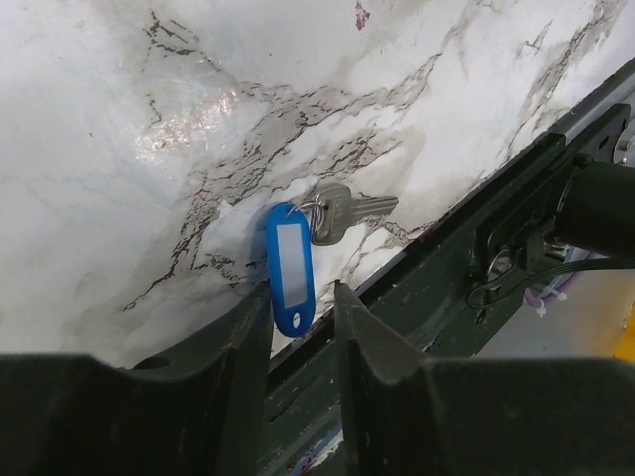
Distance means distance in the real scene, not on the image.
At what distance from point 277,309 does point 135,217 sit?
5.7cm

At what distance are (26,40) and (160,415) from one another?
0.089 m

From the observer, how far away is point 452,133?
19.2cm

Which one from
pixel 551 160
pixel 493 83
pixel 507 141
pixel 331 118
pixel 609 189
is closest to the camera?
pixel 331 118

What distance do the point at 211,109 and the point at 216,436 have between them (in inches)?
3.54

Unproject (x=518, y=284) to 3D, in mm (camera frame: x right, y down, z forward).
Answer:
(147, 31, 286)

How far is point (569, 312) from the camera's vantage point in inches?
16.78

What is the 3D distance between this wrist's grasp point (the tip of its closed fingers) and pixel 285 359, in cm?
4.7

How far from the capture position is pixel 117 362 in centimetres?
12.5

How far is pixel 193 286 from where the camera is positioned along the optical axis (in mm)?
133

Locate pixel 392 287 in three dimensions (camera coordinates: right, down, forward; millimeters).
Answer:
(39, 24, 208)

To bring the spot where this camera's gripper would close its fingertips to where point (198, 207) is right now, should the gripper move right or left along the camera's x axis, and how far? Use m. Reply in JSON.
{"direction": "left", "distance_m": 0.032}

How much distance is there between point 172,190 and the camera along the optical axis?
11.7cm

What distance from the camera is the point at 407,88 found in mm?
163

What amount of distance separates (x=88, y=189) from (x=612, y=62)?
348mm

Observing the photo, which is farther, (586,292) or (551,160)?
(586,292)

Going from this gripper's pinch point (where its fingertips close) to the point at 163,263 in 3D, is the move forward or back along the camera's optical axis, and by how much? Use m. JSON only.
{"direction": "back", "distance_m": 0.026}

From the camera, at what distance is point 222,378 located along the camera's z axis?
7.1cm

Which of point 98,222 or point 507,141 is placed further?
point 507,141

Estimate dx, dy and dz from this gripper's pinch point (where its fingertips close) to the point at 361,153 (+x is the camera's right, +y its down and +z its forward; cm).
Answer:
(2.3, -5.5, 1.0)

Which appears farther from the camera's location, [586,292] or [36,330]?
[586,292]

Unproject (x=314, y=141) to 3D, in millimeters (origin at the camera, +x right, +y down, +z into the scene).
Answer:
(-2, -37, 143)

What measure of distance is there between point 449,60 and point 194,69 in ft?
0.388

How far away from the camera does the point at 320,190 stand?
0.153m

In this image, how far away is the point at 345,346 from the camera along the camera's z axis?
9.0cm

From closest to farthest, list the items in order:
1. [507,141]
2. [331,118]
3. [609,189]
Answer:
[331,118]
[507,141]
[609,189]
